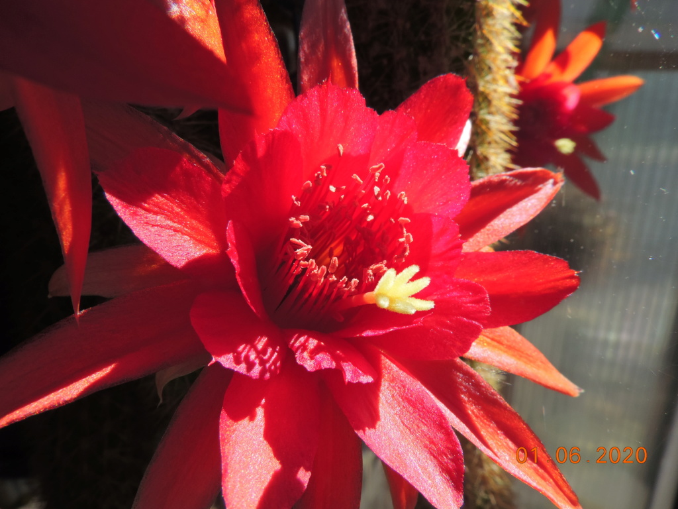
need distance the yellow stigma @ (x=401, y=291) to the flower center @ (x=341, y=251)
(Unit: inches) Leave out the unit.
0.7
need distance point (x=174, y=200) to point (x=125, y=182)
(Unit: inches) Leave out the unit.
0.2
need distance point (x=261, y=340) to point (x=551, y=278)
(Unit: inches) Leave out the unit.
1.4
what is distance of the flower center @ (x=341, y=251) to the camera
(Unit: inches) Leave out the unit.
3.3
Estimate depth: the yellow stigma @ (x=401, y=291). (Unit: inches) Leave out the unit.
2.7
